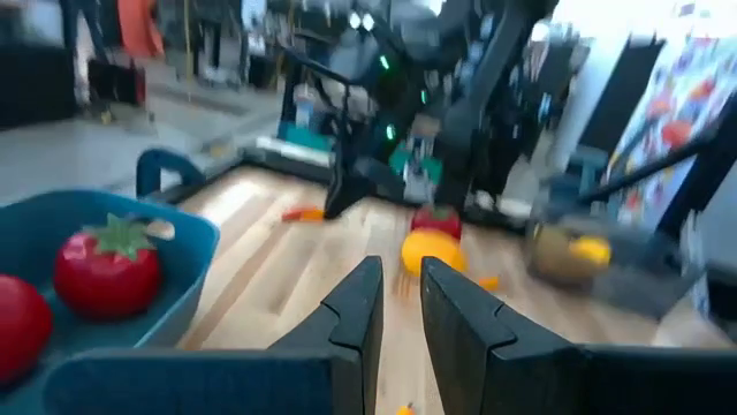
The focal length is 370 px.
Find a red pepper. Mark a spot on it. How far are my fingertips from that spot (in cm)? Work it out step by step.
Where the fingertips would meet: pixel (405, 275), depth: about 11.0 cm
Red pepper: pixel (431, 218), depth: about 47.9 cm
Ahead = object depth - fingertip depth = 47.9 - 11.0 = 36.9 cm
Right of the fingertips: about 6.7 cm
Down from the fingertips: about -0.9 cm
Distance = sqrt(ahead^2 + right^2 + down^2) = sqrt(36.9^2 + 6.7^2 + (-0.9)^2) = 37.5 cm
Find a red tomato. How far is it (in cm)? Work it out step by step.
Position in the image: (27, 318)
Edge pixels: (26, 283), (26, 372)
Apparent size = 372 - 283 = 89 px
Actual size: about 5.3 cm
Depth = focal length * actual size / apparent size = 370 * 5.3 / 89 = 22.0 cm
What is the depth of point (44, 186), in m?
2.208
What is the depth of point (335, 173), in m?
0.488
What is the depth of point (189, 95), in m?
4.952
